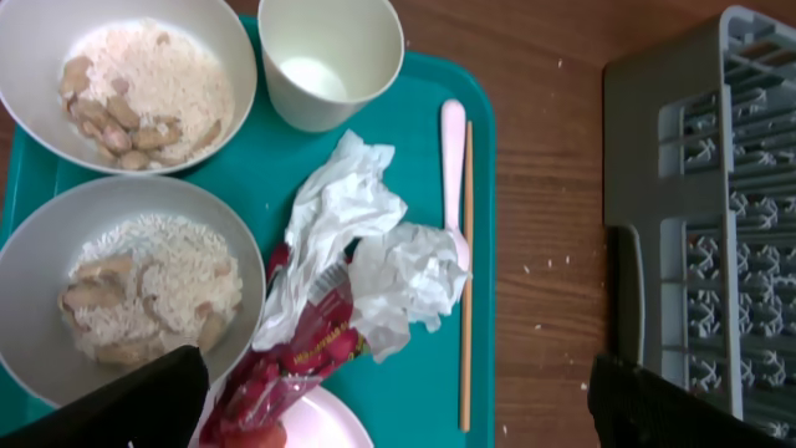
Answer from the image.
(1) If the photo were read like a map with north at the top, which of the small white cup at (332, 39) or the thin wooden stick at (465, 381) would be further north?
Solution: The small white cup.
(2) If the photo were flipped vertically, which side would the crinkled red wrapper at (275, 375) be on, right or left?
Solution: Left.
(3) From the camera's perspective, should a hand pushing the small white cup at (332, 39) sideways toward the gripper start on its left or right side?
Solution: Left.
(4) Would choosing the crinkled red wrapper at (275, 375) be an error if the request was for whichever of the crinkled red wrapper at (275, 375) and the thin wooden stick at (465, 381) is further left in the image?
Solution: No.
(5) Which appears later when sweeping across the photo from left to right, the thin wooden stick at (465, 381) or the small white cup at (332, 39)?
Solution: The thin wooden stick.
